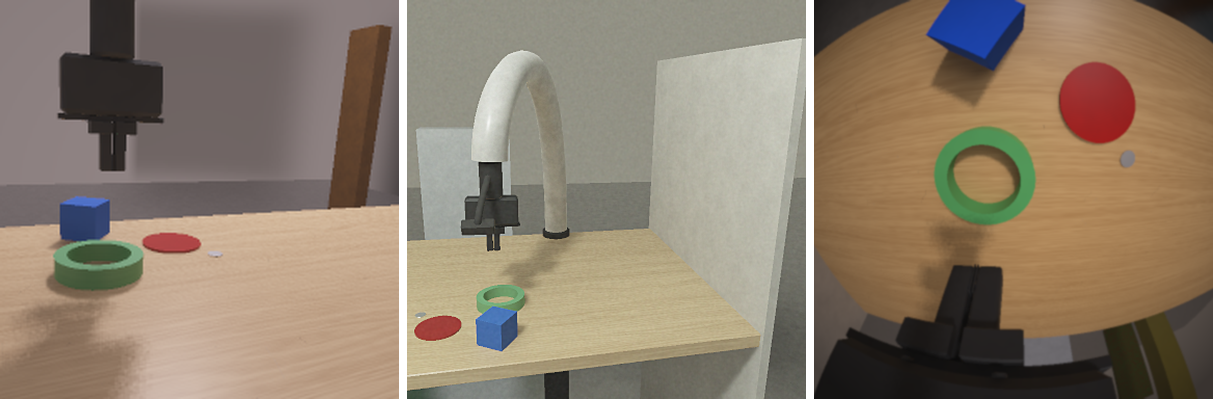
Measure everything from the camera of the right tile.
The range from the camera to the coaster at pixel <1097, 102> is 165 millimetres.
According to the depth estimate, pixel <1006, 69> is 157 millimetres from the camera.
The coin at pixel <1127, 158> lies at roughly 194 millimetres from the camera.
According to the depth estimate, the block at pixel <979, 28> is 96 millimetres from the camera.
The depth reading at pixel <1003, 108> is 176 millimetres.
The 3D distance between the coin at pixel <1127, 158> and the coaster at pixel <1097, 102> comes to 76 millimetres.
